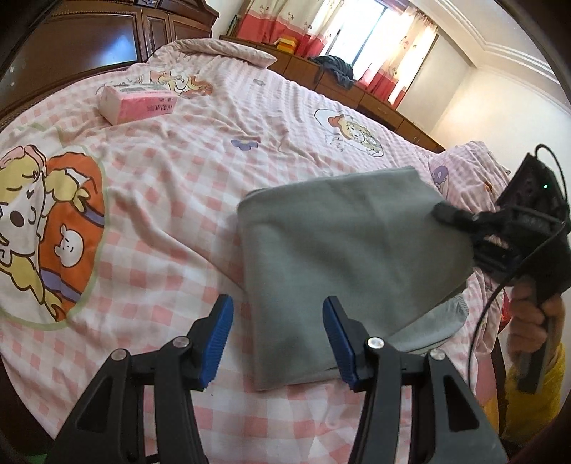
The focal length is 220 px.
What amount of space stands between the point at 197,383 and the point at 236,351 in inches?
3.75

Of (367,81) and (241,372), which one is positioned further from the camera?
(367,81)

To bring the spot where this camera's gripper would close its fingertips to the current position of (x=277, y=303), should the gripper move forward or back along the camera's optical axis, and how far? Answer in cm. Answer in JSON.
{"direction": "forward", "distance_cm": 2.0}

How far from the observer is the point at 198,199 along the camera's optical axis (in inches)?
9.13

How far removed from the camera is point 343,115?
80.3cm

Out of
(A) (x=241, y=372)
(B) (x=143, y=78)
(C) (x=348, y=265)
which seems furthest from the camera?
(B) (x=143, y=78)

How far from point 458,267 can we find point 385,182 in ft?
0.339

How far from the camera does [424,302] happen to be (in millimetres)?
142

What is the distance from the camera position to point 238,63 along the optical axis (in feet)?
2.339

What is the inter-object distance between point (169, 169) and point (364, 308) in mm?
251

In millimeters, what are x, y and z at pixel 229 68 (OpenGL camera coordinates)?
(-181, 676, -630)

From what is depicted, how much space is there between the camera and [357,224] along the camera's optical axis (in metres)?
0.168

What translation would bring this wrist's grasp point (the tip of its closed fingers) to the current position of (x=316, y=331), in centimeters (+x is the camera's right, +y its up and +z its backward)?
(2.9, -2.7, -1.4)

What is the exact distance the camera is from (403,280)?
0.152 m

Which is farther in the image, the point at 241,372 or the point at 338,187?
the point at 338,187

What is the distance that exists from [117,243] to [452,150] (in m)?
1.255

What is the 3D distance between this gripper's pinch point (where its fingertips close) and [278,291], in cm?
2.4

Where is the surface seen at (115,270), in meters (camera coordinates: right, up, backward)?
(-0.148, -0.025, -0.161)

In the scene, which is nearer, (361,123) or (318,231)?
(318,231)

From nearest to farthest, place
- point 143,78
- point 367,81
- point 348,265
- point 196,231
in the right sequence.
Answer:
1. point 348,265
2. point 196,231
3. point 143,78
4. point 367,81

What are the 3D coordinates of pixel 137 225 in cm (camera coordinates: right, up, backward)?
(-14.0, 1.8, -18.8)

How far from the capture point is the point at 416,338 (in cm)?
24.5

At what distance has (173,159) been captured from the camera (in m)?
0.259

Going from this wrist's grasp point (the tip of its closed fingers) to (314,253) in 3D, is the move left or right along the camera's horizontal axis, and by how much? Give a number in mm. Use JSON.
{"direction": "right", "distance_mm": 30}

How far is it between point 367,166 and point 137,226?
627 mm

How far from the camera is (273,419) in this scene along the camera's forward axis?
0.116 metres

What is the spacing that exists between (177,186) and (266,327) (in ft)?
0.577
